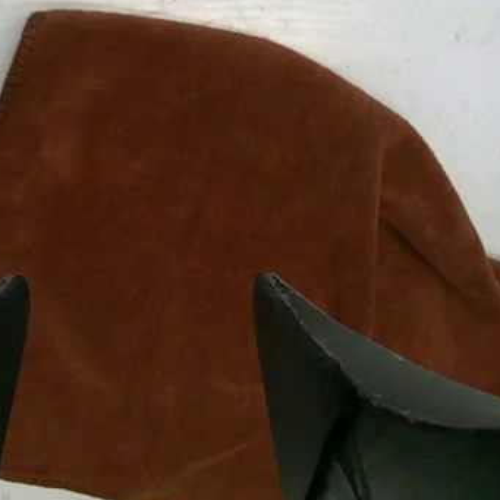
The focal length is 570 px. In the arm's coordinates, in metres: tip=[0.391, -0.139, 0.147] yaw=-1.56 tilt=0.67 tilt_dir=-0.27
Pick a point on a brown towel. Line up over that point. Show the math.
Brown towel: at (162, 162)
Going straight down, the gripper lands at: (91, 183)
Gap right in the image ~ 0.035 m
Gap up in the image ~ 0.010 m
Image right, in the arm's axes = (cos(yaw), sin(yaw)) = (cos(-1.56), sin(-1.56)) = (0.011, -1.000)
Image up, in the arm's axes = (-sin(yaw), cos(yaw)) = (1.000, 0.011)
Move = gap right * image right + gap up * image up = 0.035 * (0.011, -1.000) + 0.010 * (1.000, 0.011) = (0.010, -0.035) m
Goal = tip + move = (0.391, -0.139) + (0.010, -0.035) = (0.401, -0.174) m
Distance to move = sqrt(0.010**2 + (-0.035)**2) = 0.036 m
Lined up to begin with (within 0.02 m)? 0.036 >= 0.02, so no
